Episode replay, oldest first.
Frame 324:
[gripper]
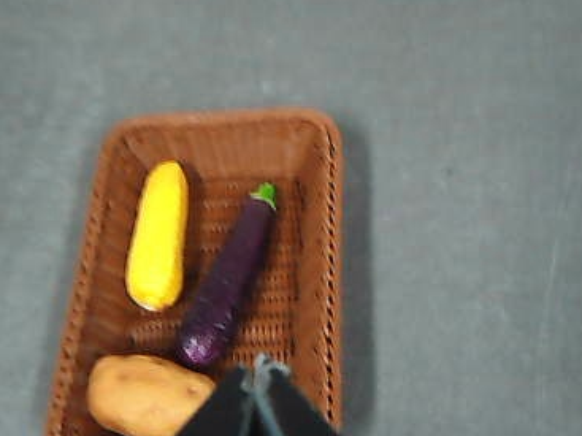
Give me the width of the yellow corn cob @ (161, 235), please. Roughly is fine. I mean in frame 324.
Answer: 0.04 m
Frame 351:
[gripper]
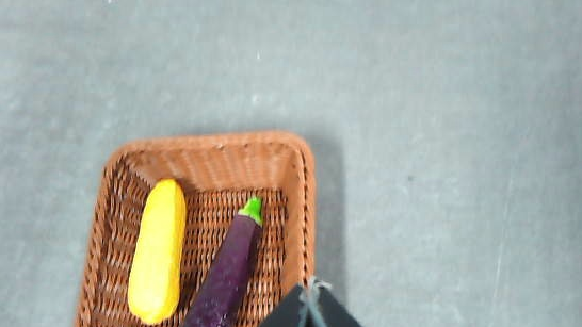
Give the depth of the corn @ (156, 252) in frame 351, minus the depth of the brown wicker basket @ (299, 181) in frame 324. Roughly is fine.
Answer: -0.19 m
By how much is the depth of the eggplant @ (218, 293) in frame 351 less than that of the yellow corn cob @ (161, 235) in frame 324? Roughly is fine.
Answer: 0.14 m
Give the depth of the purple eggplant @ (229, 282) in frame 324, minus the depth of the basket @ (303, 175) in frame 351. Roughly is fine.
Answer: 0.11 m
